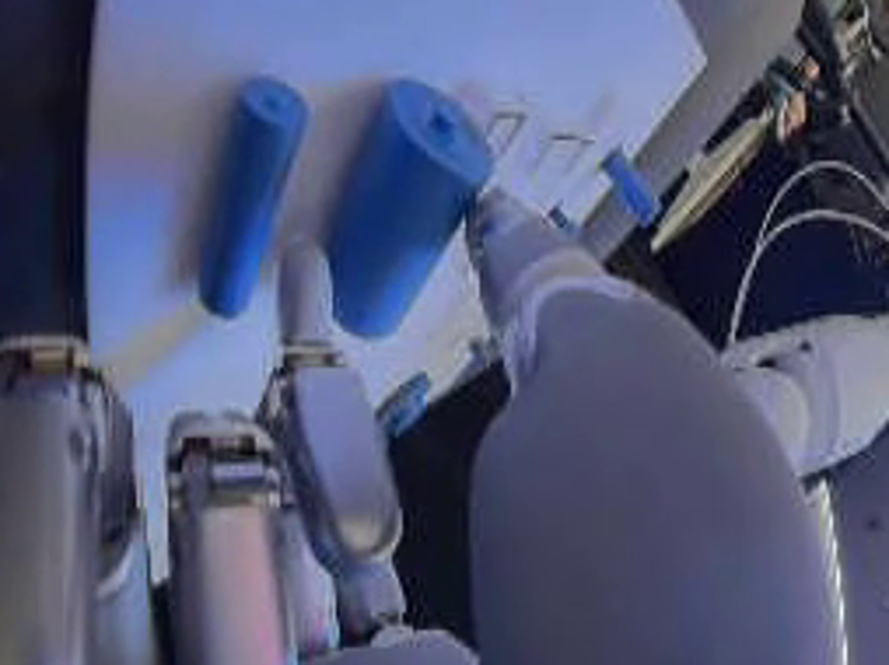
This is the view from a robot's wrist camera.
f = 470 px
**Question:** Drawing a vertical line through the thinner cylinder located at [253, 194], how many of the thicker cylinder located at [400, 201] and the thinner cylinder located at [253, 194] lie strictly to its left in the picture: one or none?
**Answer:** none

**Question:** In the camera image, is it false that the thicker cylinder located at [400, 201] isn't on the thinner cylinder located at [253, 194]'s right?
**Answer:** yes

